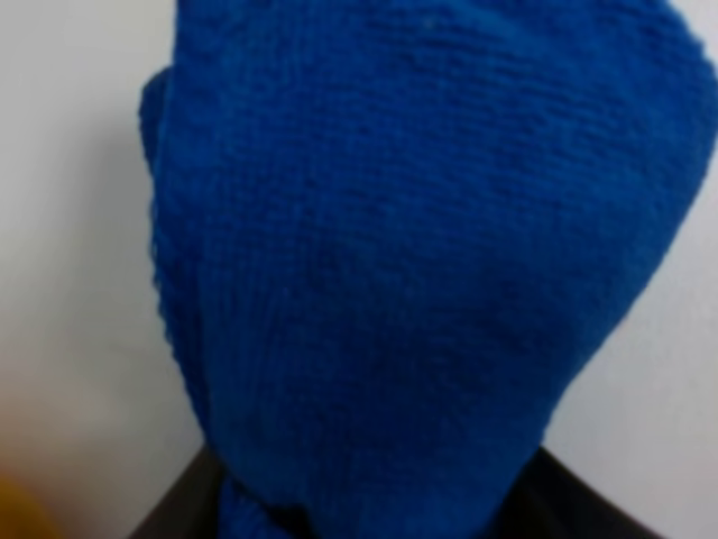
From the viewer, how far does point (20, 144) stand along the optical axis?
136 mm

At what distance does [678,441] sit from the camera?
0.134m

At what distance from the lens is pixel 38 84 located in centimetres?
13.5

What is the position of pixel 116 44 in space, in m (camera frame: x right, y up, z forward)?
(-0.047, 0.043, 0.134)

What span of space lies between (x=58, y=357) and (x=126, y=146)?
44 mm

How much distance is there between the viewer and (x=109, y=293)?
5.37 inches

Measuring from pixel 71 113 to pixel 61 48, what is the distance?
1.3cm

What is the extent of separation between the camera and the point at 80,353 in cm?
13.7

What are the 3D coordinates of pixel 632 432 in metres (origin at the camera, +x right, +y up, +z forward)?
(0.053, -0.032, 0.134)

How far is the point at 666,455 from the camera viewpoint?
0.440 feet

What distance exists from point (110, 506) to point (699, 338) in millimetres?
120

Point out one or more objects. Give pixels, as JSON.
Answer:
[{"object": "blue fabric", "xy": [415, 248]}]

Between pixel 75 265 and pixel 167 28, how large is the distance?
0.050m

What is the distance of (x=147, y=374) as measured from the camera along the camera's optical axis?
0.137m

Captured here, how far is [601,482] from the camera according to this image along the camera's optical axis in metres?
0.134
